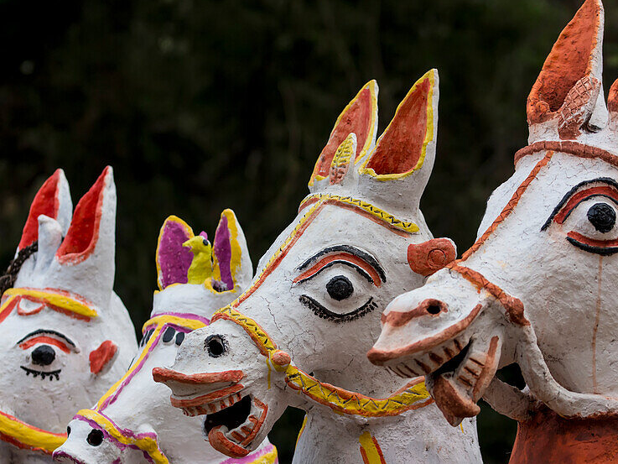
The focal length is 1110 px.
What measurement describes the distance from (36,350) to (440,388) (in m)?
1.89

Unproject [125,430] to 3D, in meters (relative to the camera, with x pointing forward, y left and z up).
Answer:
(3.16, 0.53, -0.57)

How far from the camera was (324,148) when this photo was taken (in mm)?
3291

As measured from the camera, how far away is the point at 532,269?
2.38 metres

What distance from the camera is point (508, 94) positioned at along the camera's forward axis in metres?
8.81

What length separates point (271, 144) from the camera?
890 centimetres

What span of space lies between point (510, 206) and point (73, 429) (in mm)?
1454

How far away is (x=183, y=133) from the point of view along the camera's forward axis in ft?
30.0

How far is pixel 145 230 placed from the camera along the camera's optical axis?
827 cm

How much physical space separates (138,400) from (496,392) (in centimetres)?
119

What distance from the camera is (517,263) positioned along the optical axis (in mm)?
2379

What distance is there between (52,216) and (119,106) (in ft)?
15.0

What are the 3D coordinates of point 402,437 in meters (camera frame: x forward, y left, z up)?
(2.76, -0.23, -0.51)

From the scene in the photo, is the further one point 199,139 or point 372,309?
point 199,139

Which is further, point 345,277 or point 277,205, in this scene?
point 277,205

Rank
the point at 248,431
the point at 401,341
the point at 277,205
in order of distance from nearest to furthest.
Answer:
the point at 401,341, the point at 248,431, the point at 277,205

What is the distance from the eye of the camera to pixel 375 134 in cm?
313

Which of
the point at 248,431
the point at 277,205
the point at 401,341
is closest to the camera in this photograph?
the point at 401,341

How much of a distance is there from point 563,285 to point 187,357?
870 millimetres

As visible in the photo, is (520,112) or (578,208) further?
(520,112)

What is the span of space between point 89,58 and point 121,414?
235 inches

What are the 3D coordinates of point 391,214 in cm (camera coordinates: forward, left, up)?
(289, -21, 5)

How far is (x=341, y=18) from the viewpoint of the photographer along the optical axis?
883cm
